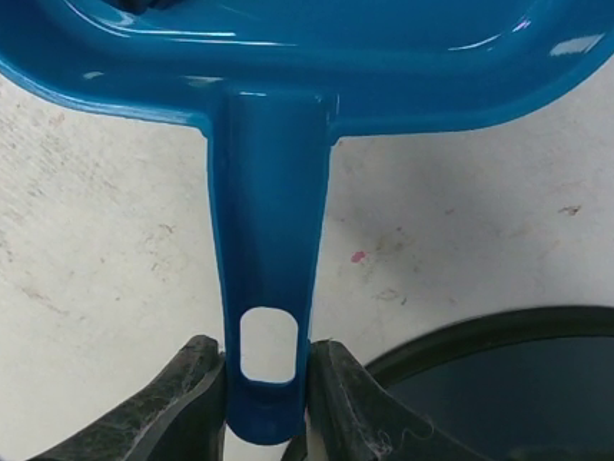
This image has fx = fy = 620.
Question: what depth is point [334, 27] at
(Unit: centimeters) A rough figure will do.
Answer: 12 centimeters

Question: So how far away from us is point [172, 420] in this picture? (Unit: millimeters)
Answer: 88 millimeters

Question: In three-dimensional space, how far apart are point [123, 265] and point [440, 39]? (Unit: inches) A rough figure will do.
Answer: 6 inches

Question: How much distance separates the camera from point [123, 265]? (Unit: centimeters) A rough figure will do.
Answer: 23 centimeters

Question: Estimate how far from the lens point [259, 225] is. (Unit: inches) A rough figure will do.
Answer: 5 inches

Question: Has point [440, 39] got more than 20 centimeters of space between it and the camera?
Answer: no

